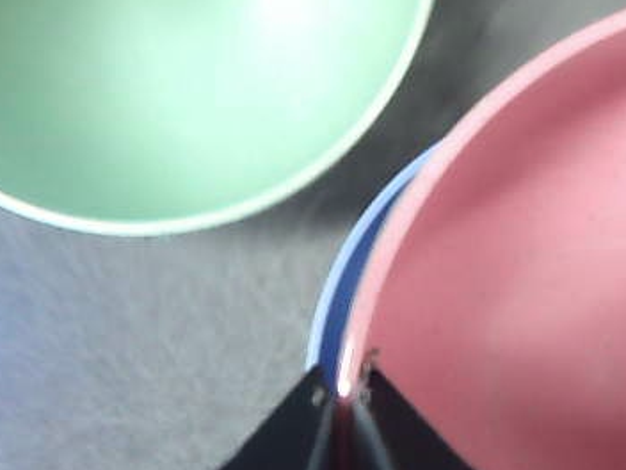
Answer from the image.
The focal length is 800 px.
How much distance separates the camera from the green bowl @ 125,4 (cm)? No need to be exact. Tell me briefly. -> The camera sees the green bowl @ 125,4 at a depth of 27 cm.
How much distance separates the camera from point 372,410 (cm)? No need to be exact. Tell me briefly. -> The camera sees point 372,410 at a depth of 11 cm.
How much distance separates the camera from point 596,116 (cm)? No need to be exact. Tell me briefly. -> The camera sees point 596,116 at a depth of 15 cm.
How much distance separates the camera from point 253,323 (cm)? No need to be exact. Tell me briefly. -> The camera sees point 253,323 at a depth of 27 cm.
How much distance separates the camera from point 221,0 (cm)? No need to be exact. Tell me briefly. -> The camera sees point 221,0 at a depth of 27 cm.
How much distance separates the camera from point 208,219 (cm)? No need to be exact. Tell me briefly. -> The camera sees point 208,219 at a depth of 20 cm.
